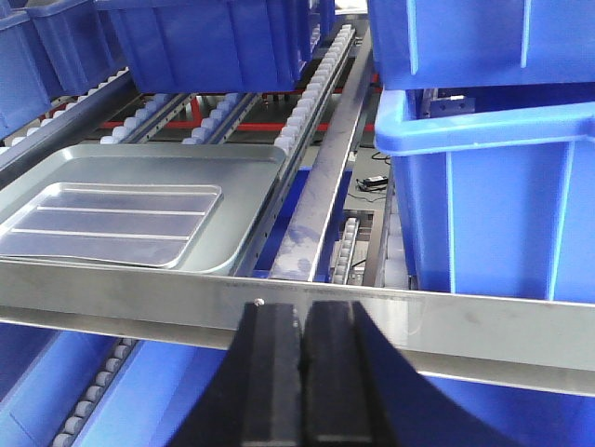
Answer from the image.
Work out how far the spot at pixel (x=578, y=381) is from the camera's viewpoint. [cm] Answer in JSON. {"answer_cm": 36.0}
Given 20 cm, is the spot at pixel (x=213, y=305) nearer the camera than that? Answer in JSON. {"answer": false}
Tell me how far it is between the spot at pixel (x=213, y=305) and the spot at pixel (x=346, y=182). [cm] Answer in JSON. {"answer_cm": 22.3}
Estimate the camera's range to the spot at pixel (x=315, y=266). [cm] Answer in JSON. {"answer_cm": 39.3}
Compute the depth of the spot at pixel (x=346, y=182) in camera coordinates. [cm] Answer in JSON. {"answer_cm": 54.5}
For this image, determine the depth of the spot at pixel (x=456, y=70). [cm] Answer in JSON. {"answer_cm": 32.3}
